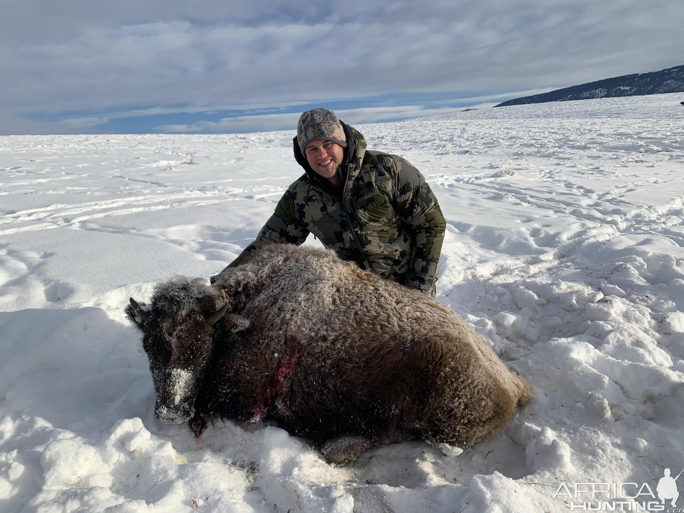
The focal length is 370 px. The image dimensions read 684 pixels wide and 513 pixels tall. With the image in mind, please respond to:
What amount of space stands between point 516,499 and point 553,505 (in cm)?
29

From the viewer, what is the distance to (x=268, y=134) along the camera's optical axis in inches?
1243

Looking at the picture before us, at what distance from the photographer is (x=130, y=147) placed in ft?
65.5

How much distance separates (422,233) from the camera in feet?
12.4

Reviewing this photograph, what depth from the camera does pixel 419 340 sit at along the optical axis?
2.61 metres

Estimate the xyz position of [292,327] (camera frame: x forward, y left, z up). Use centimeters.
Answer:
(276, 37, -52)

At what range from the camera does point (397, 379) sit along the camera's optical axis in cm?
258

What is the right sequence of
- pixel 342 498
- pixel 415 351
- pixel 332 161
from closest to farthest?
pixel 342 498, pixel 415 351, pixel 332 161

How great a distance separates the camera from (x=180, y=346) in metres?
2.68

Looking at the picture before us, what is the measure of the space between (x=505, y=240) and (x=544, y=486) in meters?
4.56

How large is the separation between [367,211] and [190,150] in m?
17.6

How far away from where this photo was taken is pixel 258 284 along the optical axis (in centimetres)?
303

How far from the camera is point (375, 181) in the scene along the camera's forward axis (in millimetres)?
3559

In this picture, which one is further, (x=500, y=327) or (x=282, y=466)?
(x=500, y=327)

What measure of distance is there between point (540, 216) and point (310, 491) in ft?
22.2

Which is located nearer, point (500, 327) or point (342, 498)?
point (342, 498)

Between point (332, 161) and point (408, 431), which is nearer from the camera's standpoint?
point (408, 431)

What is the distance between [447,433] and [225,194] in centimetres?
792

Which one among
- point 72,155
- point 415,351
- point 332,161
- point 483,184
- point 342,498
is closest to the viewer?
point 342,498

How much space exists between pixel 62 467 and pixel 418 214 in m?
3.29

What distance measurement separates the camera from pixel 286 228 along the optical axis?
12.7 feet

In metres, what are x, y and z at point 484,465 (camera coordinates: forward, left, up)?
(2.59, -0.99, -1.45)

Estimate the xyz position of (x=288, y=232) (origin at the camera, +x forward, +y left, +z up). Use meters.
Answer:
(3.88, 0.55, 0.25)
